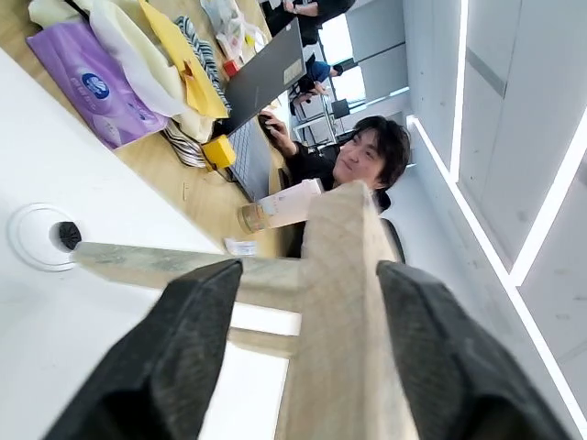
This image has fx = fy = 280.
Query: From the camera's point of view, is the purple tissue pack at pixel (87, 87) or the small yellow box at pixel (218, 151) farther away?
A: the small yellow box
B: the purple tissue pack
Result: A: the small yellow box
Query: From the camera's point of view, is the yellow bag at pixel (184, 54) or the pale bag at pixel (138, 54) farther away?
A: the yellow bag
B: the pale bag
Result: A: the yellow bag
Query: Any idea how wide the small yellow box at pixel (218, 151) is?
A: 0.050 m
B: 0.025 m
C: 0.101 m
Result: A: 0.050 m
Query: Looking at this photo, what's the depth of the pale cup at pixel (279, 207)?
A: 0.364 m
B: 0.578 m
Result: B: 0.578 m
